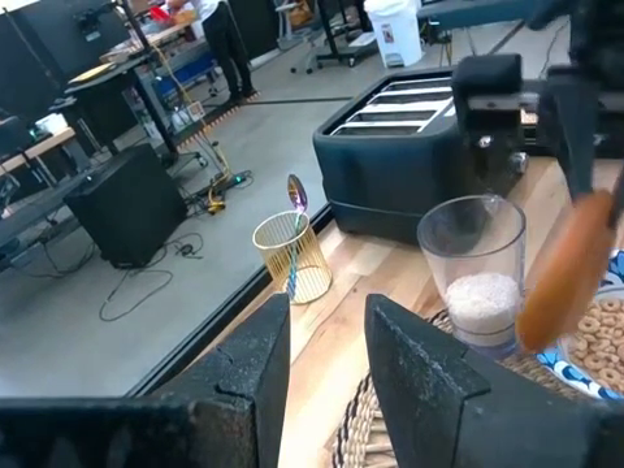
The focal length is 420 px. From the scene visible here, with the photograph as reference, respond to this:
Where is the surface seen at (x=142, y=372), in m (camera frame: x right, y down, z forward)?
(-0.744, 0.606, 1.794)

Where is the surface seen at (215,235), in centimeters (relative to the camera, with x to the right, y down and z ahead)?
(-59.6, 1.2, 255.5)

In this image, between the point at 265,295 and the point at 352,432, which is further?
the point at 265,295

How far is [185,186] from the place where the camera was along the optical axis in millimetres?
3308

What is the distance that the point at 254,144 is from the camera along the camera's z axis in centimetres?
358.7

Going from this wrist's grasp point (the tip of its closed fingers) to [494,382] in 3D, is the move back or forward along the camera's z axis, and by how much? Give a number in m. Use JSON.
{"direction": "back", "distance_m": 0.046}

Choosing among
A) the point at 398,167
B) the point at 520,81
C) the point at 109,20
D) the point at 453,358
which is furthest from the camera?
the point at 109,20

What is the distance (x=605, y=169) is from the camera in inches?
23.59

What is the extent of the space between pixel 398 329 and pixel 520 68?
250 mm

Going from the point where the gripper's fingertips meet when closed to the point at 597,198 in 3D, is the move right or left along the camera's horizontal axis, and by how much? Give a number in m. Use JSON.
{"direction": "right", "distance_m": 0.146}

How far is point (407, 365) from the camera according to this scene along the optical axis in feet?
0.25

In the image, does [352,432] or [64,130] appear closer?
[352,432]

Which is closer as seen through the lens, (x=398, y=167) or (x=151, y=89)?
(x=398, y=167)

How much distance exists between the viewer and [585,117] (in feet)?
0.80

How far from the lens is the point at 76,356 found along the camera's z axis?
2.04m

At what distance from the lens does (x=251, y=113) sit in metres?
4.34

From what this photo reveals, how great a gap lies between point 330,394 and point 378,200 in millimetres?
264

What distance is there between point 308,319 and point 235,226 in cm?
206.8

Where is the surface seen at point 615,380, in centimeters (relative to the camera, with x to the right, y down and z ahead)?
(25.0, 12.1, 35.6)

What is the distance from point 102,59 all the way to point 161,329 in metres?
2.10

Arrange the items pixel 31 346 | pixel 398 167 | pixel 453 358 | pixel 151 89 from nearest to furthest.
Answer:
pixel 453 358, pixel 398 167, pixel 31 346, pixel 151 89

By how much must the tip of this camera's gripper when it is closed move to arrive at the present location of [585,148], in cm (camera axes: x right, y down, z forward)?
(14.9, -6.8, 13.4)

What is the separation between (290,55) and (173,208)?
11.569ft

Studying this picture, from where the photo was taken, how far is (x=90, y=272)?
2708 millimetres

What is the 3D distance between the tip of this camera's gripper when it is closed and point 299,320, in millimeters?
452

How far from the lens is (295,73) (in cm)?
497.6

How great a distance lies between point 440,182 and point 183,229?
246.2cm
